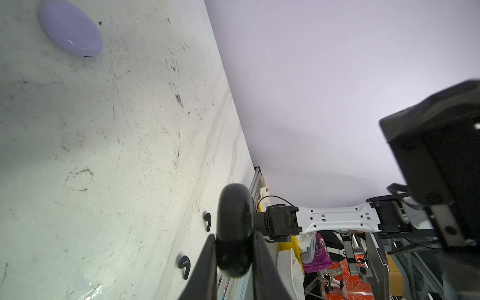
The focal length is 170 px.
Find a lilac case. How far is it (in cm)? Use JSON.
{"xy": [72, 30], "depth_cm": 17.1}
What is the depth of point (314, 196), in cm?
75.6
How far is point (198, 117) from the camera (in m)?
0.394
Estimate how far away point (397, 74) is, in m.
0.548
